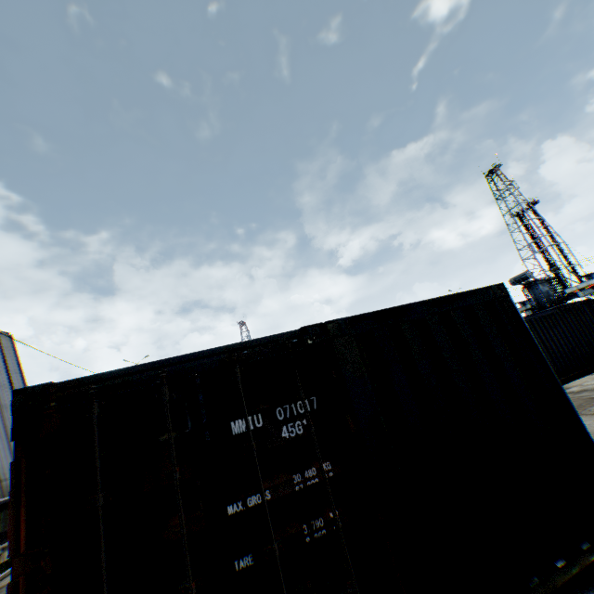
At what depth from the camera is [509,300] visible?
3818 mm

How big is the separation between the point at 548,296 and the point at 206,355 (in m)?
33.5

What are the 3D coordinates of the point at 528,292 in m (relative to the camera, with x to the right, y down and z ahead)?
(21.10, -0.38, 27.06)

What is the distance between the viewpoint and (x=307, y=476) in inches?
100

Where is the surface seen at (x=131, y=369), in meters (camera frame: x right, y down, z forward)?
(-1.43, 0.63, 2.57)

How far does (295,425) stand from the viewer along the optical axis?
8.82 ft

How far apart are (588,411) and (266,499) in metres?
9.64

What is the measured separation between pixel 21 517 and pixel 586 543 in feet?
15.7

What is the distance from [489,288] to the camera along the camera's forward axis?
3842 millimetres

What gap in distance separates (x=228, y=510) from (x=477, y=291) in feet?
11.9

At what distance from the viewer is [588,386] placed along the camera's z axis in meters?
10.4

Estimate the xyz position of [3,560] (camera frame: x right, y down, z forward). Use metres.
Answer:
(-11.01, 9.86, 11.13)

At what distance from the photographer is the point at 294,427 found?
268 cm

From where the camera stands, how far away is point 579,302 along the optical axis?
14.2m

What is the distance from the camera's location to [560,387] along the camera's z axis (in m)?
3.46

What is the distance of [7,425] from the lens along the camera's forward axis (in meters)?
15.1
